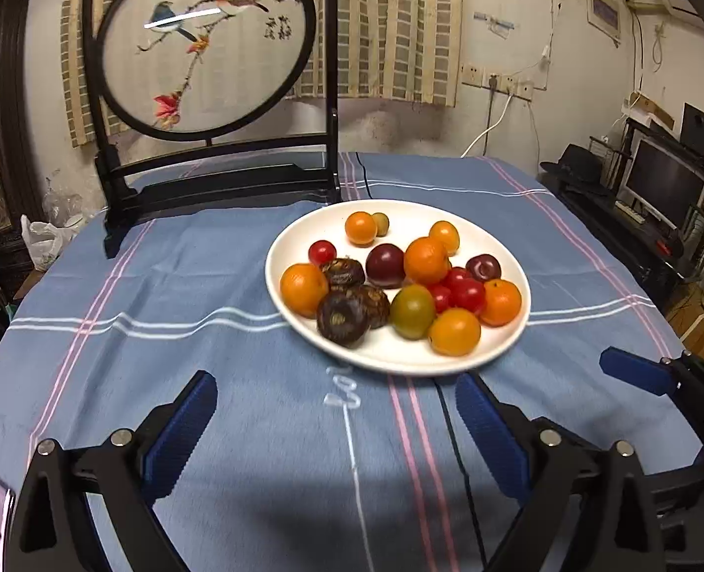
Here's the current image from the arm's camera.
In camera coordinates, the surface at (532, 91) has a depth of 35.6 inches.
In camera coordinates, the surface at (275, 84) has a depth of 12.7 inches.
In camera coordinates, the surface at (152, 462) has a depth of 2.2 inches.
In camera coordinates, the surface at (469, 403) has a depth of 3.9 inches.
